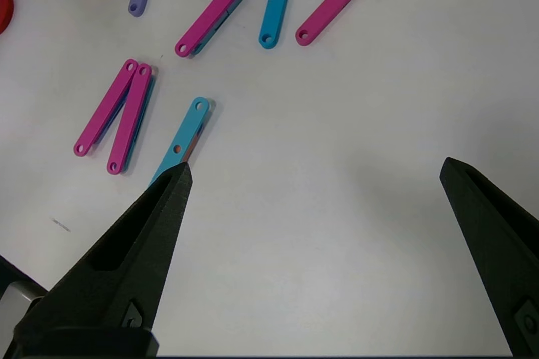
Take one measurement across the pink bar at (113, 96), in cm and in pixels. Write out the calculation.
Actual size: about 12.9 cm
Edges: (77, 156), (135, 61)
Size in pixels = sqrt((135 - 77)^2 + (156 - 61)^2) = 111 px
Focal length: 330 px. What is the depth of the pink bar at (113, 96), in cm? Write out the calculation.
Depth = focal length * actual size / size in pixels = 330 * 12.9 / 111 = 38.4 cm
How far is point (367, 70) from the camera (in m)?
0.302
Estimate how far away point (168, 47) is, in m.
0.373
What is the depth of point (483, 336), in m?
0.243
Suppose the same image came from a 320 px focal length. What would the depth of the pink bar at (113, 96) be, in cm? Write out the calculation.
Depth = focal length * actual size / size in pixels = 320 * 12.9 / 111 = 37.2 cm
